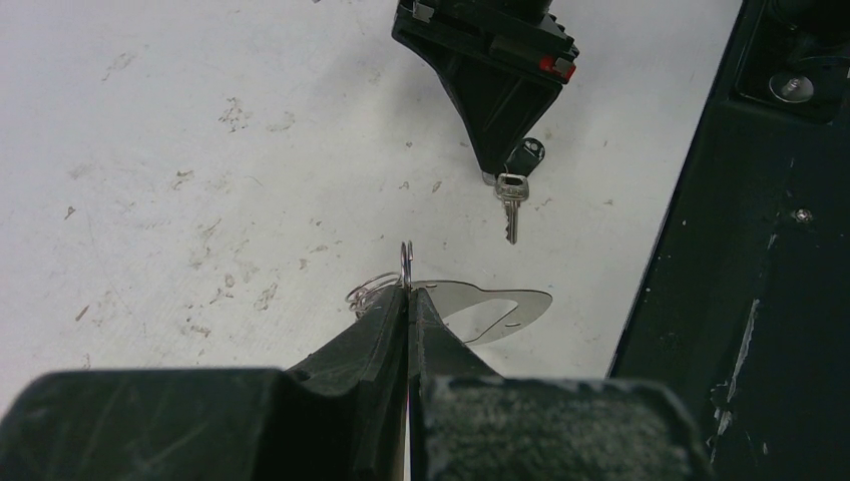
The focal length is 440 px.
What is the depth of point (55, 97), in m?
0.40
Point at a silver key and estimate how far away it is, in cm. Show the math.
Location: (511, 184)
Edge pixels: (512, 174), (512, 244)
Size in pixels = 244 - 174 = 70 px
True size ≈ 5.3 cm
Distance = focal length * true size / size in pixels = 440 * 5.3 / 70 = 33.3 cm
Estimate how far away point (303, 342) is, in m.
0.29
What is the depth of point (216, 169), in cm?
35.2
